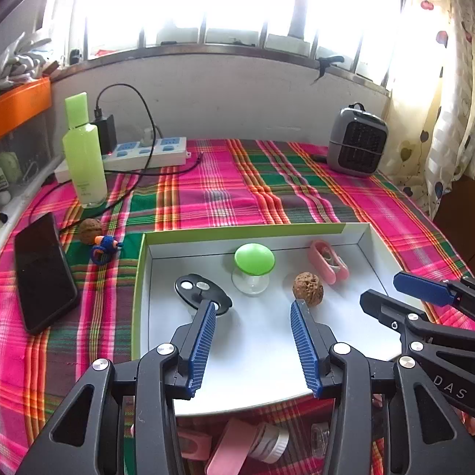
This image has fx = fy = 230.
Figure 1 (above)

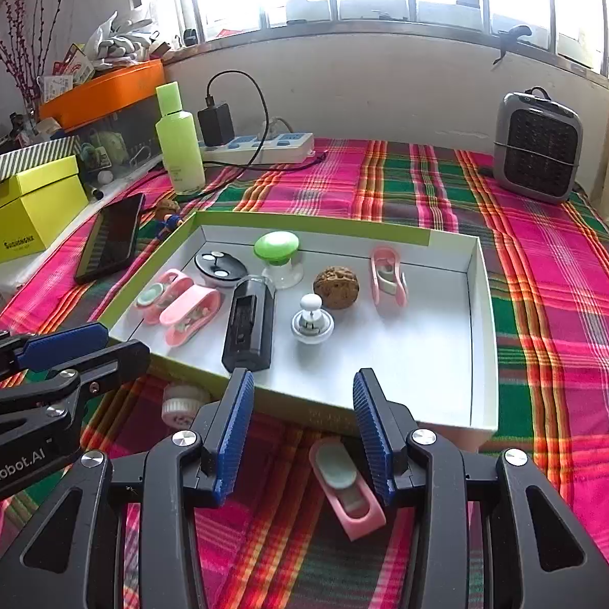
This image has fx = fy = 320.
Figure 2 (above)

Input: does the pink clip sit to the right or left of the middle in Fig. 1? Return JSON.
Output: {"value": "right"}
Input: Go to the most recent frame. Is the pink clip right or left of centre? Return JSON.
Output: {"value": "left"}
